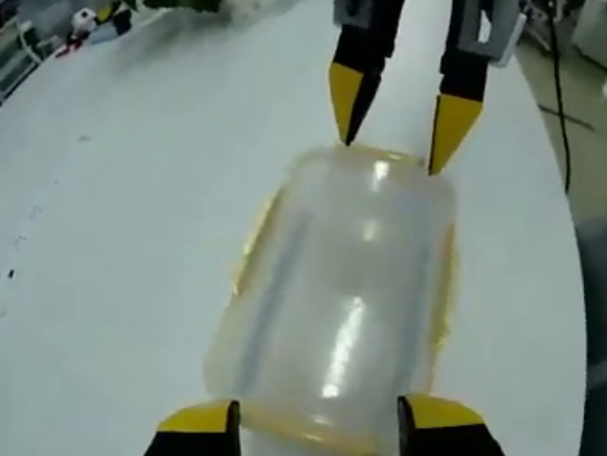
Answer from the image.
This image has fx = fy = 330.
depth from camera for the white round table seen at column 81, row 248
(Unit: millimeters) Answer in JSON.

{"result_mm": 276}

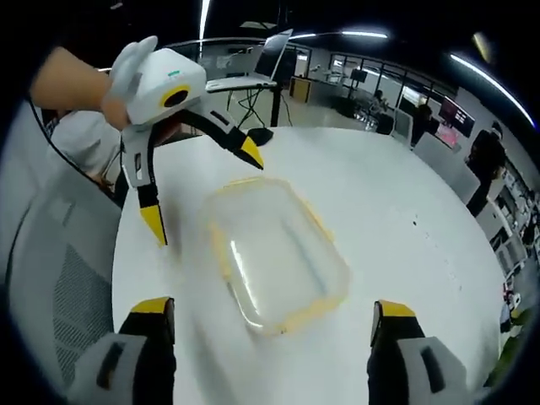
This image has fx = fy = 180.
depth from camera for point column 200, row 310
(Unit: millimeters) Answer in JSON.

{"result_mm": 180}

